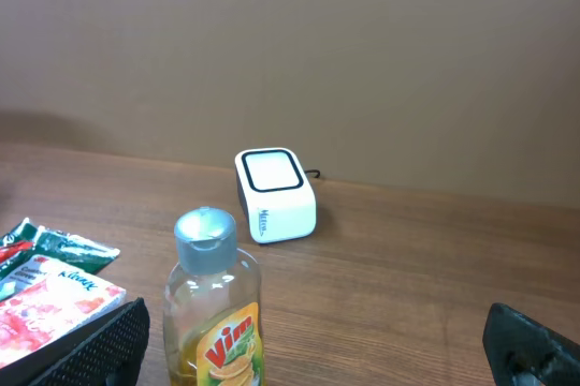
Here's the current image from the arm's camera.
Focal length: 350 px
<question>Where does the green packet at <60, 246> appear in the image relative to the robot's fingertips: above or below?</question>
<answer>Above</answer>
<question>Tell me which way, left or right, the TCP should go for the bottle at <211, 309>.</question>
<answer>Left</answer>
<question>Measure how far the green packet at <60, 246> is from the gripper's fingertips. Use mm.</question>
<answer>434 mm</answer>
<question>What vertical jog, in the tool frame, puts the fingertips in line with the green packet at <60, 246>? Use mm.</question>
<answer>155 mm down</answer>
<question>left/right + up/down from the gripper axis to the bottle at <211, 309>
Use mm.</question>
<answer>57 mm left / 64 mm down</answer>
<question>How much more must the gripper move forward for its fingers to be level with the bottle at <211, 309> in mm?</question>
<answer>72 mm</answer>
